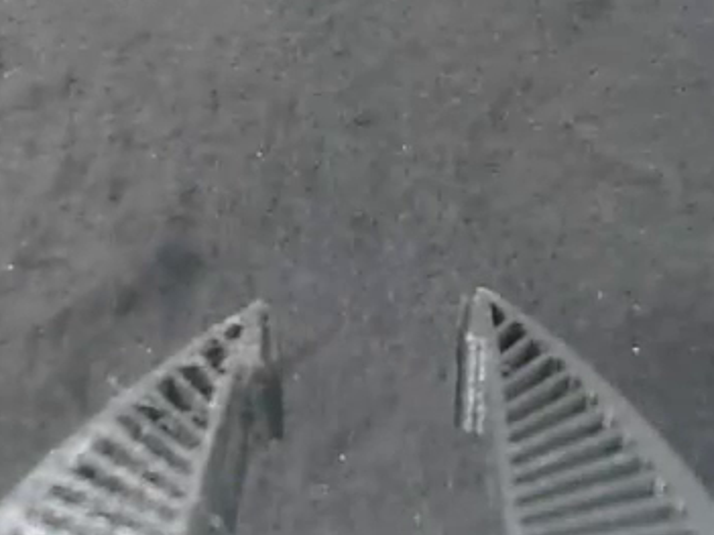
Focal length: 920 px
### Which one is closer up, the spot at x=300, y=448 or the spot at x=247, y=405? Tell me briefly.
Going with the spot at x=247, y=405.

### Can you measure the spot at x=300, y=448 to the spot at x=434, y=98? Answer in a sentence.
I'd say 0.080 meters.

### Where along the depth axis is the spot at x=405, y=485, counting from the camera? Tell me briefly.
Estimated at 0.172 meters.

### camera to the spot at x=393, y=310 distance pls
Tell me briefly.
Roughly 0.184 meters from the viewpoint.

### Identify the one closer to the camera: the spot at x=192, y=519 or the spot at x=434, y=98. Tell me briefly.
Should be the spot at x=192, y=519.

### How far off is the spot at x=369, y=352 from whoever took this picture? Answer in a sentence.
The camera is 0.182 meters from the spot at x=369, y=352.

